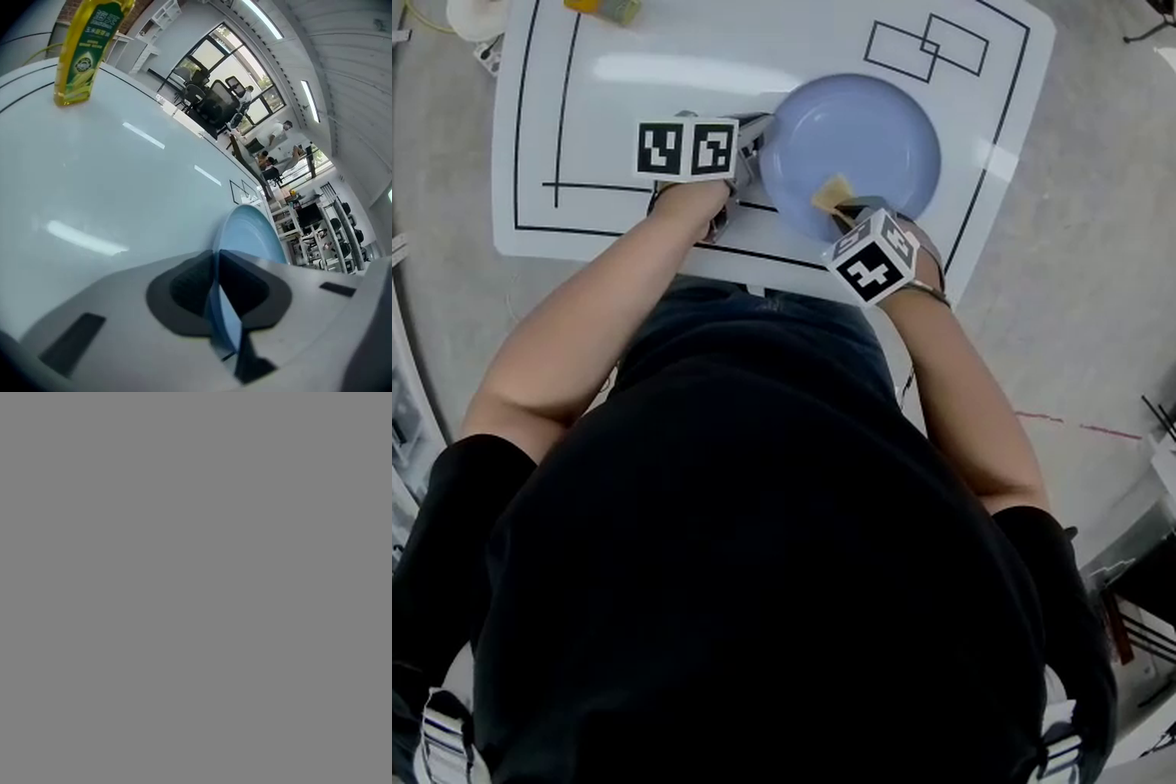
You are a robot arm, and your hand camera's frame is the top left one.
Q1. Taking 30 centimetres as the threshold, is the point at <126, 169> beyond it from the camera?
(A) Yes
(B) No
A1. (B)

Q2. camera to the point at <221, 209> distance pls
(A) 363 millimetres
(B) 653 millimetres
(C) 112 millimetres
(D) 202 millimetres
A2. (D)

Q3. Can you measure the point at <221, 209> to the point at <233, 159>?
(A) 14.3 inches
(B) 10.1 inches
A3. (B)

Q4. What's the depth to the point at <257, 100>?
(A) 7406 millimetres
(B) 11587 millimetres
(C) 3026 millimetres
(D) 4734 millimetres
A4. (C)

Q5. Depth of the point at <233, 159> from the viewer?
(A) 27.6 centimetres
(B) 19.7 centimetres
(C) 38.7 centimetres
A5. (C)

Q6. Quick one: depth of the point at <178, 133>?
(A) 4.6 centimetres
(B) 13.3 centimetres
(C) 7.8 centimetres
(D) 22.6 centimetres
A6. (D)

